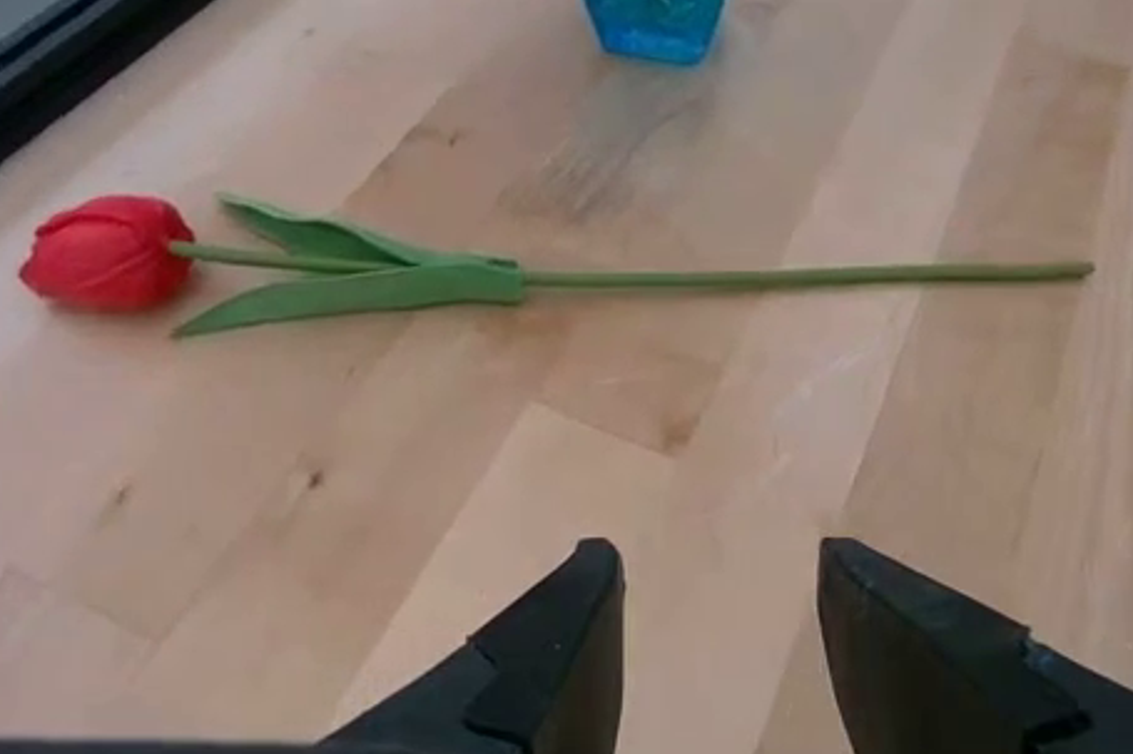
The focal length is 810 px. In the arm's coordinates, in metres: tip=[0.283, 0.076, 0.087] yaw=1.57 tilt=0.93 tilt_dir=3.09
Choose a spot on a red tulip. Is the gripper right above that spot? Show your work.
Red tulip: at (100, 267)
Where the gripper would land: (666, 751)
Error right in the image ≈ -0.163 m
Error up in the image ≈ 0.125 m
Image right, in the arm's axes = (cos(yaw), sin(yaw)) = (cos(1.57), sin(1.57)) = (0.001, 1.000)
Image up, in the arm's axes = (-sin(yaw), cos(yaw)) = (-1.000, 0.001)
Move = error right × image right + error up × image up = -0.163 × (0.001, 1.000) + 0.125 × (-1.000, 0.001) = (-0.125, -0.163) m
Target = tip + move = (0.283, 0.076) + (-0.125, -0.163) = (0.158, -0.087) m
Length of the move = √((-0.125)² + (-0.163)²) = 0.205 m
Lined up (within 0.02 m)? 0.205 ≥ 0.02, so no
